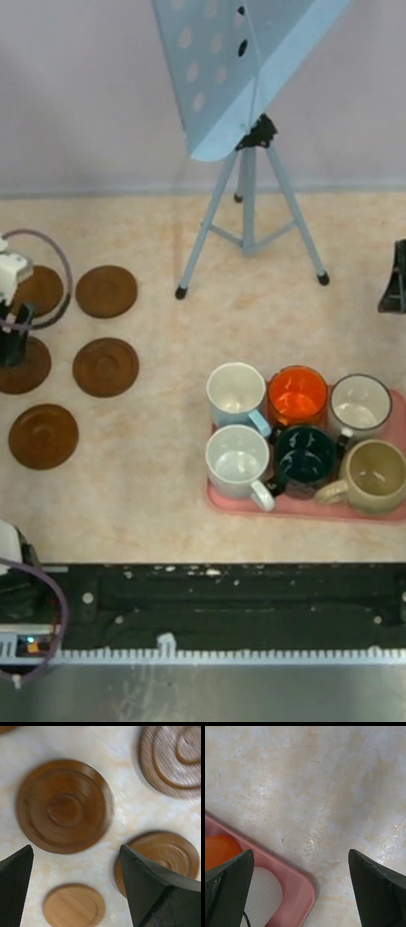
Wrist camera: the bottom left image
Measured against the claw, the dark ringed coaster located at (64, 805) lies left.
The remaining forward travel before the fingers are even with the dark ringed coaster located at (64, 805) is 6.7 centimeters.
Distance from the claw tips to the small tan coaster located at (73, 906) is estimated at 14.3 centimeters.
